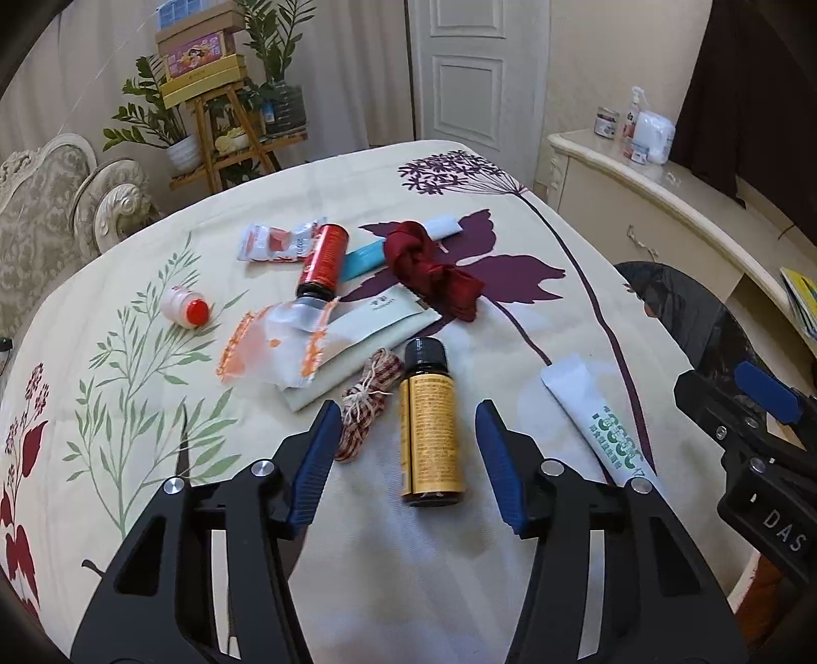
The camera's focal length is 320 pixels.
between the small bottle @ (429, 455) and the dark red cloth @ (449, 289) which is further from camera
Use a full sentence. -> Between the small bottle @ (429, 455) and the dark red cloth @ (449, 289), the one lying at greater depth is the dark red cloth.
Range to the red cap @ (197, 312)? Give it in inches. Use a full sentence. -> The z-distance from the camera to the red cap @ (197, 312) is 6.8 inches.
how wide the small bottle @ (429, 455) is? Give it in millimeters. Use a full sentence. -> The small bottle @ (429, 455) is approximately 20 millimeters in width.
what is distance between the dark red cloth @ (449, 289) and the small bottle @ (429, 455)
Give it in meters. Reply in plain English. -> Straight-line distance, the dark red cloth @ (449, 289) to the small bottle @ (429, 455): 0.089 meters.
